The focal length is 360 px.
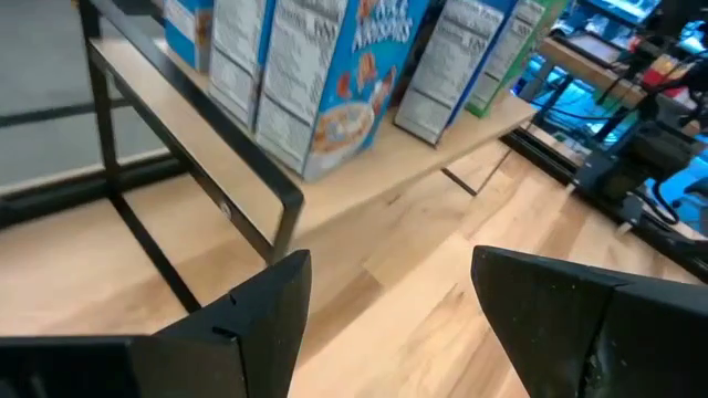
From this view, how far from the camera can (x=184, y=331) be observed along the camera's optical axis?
0.197 feet

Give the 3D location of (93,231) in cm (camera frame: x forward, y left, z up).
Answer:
(30.0, 22.3, -2.5)

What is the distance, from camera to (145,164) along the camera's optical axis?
0.35m

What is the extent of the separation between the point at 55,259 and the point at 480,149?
61.6 centimetres

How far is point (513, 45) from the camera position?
0.31 metres

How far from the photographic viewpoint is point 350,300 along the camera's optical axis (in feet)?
1.10

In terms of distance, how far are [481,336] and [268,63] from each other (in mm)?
317

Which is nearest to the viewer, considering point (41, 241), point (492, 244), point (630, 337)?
point (630, 337)

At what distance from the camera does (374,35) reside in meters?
0.17

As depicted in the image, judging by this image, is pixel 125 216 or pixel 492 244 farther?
pixel 492 244

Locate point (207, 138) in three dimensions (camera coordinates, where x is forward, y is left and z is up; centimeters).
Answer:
(20.5, 8.6, 3.6)

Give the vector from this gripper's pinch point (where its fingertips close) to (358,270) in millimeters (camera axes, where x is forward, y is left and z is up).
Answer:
(254, 8, -50)

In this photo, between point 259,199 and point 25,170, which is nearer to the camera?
point 259,199

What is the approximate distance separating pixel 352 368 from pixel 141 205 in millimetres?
243

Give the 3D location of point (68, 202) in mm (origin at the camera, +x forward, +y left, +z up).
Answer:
(305, 249, -1)

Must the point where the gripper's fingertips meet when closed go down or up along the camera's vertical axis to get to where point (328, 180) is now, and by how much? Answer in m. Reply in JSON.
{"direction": "up", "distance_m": 0.032}

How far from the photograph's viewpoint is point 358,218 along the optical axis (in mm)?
420

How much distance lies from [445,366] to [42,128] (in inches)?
72.37

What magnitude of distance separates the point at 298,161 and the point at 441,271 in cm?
26.1

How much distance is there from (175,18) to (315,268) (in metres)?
0.23

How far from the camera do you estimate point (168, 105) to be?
214 mm

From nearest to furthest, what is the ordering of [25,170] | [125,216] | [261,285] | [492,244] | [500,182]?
[261,285], [125,216], [492,244], [500,182], [25,170]

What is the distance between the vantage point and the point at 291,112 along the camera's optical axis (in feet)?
0.60

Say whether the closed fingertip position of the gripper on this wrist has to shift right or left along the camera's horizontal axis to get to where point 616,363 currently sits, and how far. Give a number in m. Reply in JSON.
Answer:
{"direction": "right", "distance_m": 0.029}

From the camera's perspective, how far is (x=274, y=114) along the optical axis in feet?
0.62

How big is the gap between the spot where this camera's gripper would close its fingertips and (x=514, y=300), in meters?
0.04
